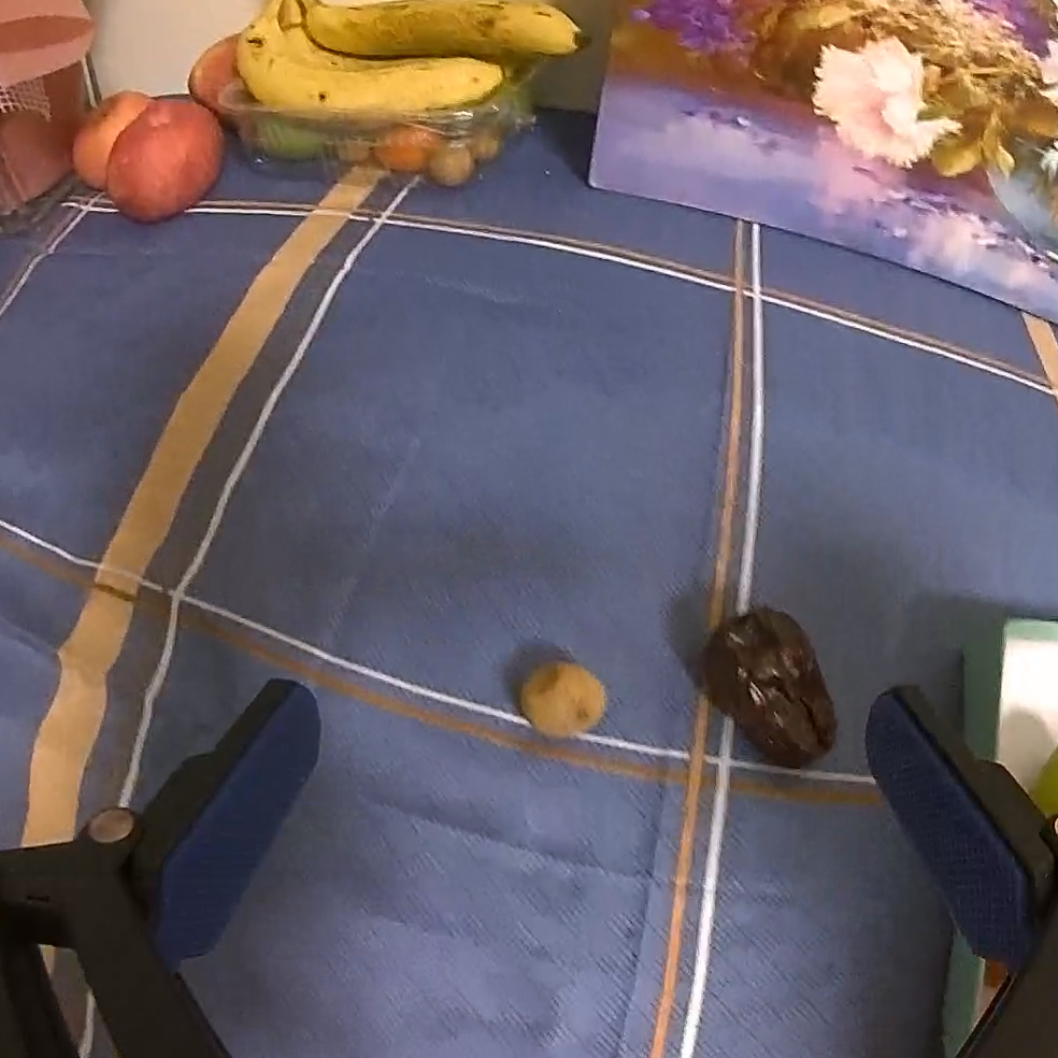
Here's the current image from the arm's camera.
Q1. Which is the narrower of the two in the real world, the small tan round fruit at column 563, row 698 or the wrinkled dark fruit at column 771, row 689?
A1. small tan round fruit

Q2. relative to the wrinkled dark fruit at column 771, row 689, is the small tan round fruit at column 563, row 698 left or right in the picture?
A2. left

